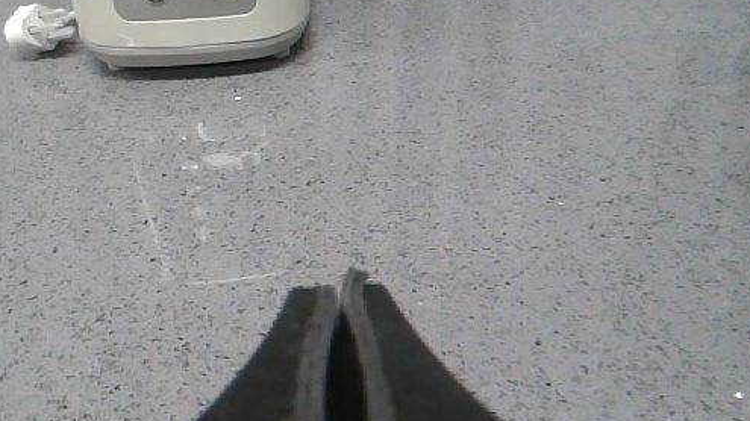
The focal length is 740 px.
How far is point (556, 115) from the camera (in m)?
0.43
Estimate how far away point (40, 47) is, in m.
0.51
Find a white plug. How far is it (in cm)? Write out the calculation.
Pixel: (37, 29)
Opposite edges: (32, 4), (47, 50)
Size in the image = sqrt((47 - 32)^2 + (50 - 4)^2) = 48 px
True size: about 3.2 cm
Depth = focal length * true size / size in the image = 740 * 3.2 / 48 = 49.3 cm
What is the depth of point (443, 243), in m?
0.35
